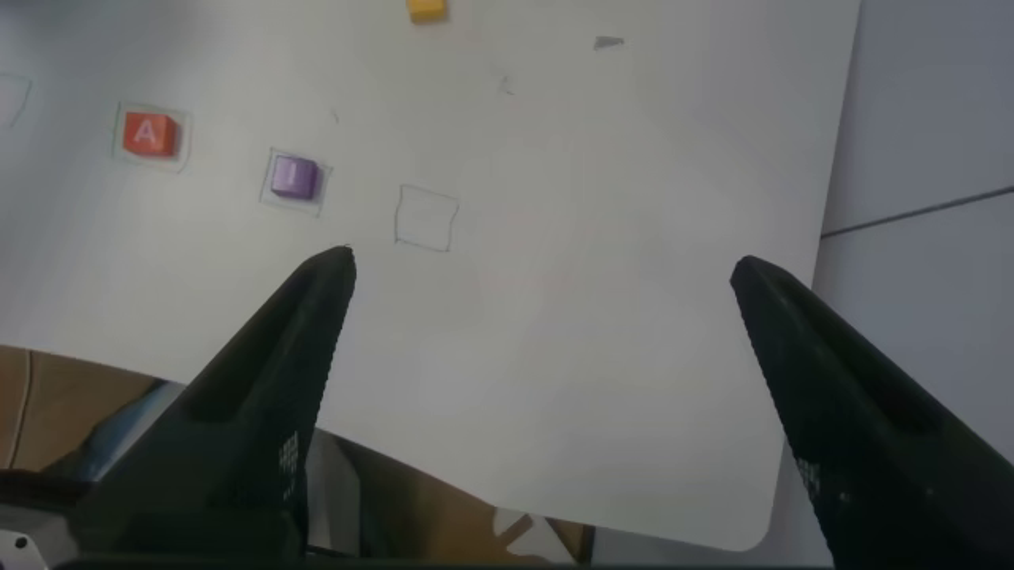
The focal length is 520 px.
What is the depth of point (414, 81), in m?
0.444
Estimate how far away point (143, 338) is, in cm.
40.1
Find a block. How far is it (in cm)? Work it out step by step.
Location: (149, 127)
Edges: (149, 114), (149, 155)
Span in the image = 155 - 114 = 41 px
Physical span: about 3.2 cm
Depth = focal length * physical span / span in the image = 520 * 3.2 / 41 = 40.6 cm
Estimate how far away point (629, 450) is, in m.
0.448
